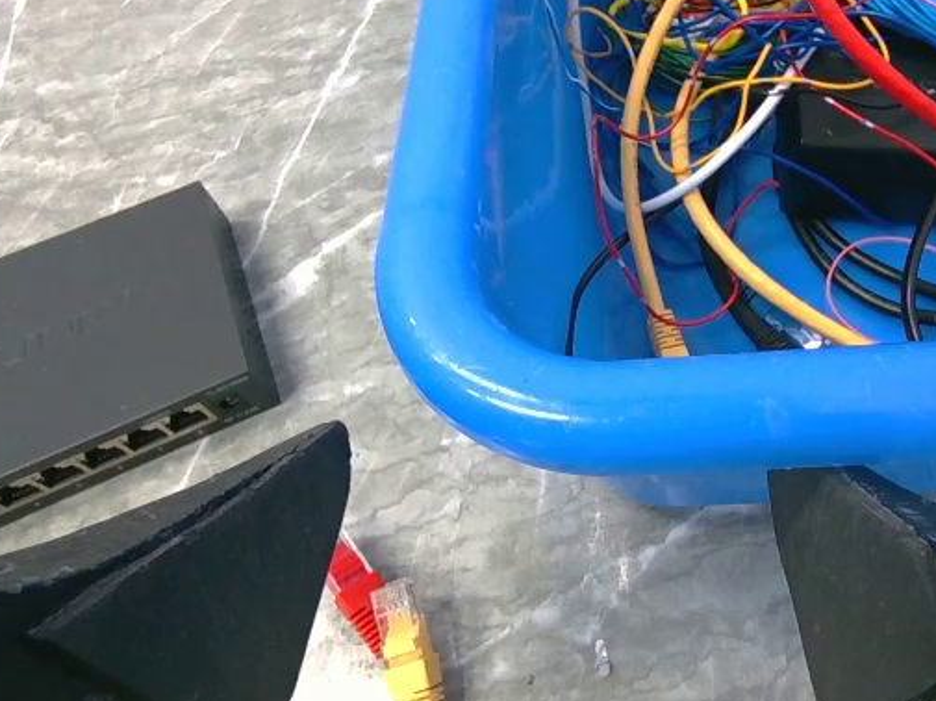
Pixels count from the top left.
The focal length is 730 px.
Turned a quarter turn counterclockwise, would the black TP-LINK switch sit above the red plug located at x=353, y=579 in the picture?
no

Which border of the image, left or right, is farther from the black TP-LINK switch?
right

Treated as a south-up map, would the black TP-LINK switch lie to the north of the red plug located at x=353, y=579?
no

